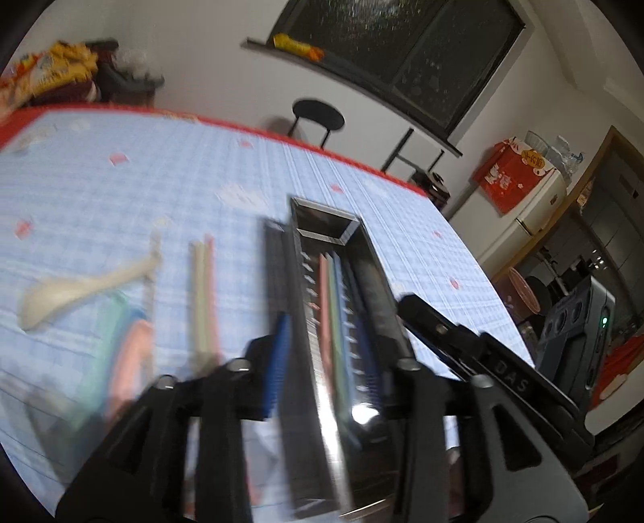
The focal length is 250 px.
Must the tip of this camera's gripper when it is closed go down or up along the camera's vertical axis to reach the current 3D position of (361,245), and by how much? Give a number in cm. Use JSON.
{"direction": "up", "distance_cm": 5.0}

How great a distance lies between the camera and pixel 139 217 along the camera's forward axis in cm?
19.5

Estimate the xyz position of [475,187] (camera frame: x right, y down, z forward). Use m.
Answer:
(1.287, -0.590, 1.728)

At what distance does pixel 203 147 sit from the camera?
0.331 meters

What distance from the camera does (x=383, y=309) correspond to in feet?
0.746

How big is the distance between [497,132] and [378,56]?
1.129 metres

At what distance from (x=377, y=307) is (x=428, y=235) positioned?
1.047 feet

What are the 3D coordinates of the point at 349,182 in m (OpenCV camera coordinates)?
(0.055, -0.152, 0.478)

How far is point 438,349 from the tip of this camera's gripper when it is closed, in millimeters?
72

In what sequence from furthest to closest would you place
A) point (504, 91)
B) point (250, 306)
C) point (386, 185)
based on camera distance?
point (504, 91), point (386, 185), point (250, 306)

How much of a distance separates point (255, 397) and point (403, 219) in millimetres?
471

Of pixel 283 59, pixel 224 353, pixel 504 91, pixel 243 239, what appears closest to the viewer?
pixel 224 353

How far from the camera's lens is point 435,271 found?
0.398 metres

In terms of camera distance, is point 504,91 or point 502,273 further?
point 502,273

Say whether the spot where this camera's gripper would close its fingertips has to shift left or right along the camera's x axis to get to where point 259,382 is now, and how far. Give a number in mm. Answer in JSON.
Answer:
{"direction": "left", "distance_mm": 20}

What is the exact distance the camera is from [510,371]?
0.255ft

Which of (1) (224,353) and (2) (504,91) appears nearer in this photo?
(1) (224,353)

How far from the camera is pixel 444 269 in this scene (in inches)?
16.52

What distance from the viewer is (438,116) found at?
141.4 centimetres

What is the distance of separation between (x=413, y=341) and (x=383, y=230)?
0.204 metres

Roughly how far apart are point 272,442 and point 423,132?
5.485 feet

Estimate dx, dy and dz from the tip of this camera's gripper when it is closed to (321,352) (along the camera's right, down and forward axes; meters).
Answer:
(0.000, 0.043, 0.066)

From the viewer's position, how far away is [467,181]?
5.779 feet

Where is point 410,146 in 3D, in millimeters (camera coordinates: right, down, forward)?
(567, -717, 1410)

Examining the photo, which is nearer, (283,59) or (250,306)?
(250,306)

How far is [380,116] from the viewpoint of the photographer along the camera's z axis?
121.5 centimetres

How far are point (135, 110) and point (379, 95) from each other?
119.9 cm
